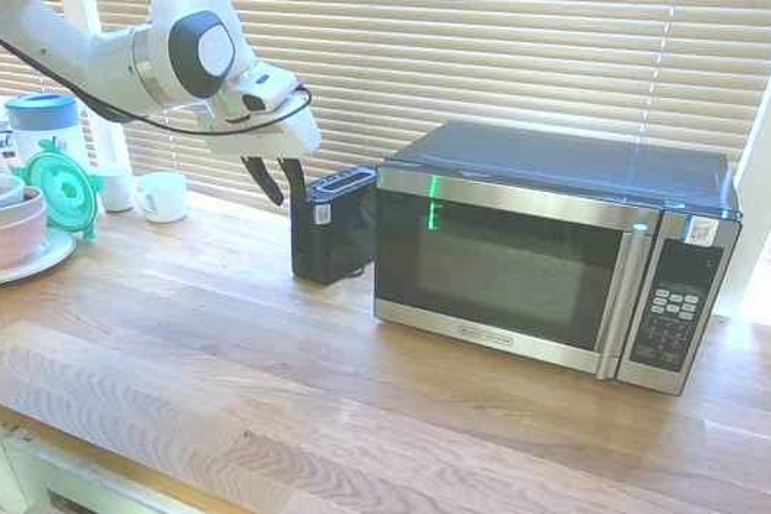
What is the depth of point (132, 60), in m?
0.62
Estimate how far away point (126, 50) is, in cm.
62.1
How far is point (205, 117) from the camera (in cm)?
81.5
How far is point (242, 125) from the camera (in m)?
0.79
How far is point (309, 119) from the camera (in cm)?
74.8
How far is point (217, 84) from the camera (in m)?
0.65
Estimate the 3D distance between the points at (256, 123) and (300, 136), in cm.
7.6
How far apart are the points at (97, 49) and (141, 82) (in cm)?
6.7
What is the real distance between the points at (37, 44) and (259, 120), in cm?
26.7
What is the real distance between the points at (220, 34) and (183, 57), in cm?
6.3
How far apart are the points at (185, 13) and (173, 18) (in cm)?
1.6
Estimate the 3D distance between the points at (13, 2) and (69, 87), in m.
0.19
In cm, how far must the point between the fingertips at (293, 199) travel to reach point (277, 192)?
2.8
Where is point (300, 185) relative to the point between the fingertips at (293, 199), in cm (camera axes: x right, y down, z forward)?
1.7, -1.3, -4.5
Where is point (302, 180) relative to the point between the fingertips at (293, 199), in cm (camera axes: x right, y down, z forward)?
1.9, -2.0, -4.5
